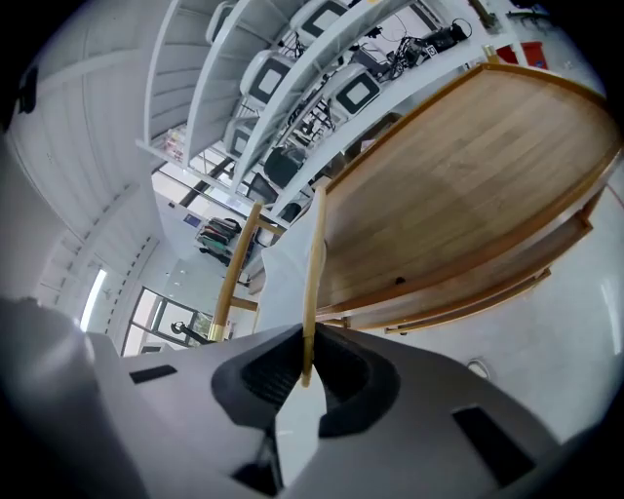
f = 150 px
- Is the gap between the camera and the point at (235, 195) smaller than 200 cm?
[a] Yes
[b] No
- a
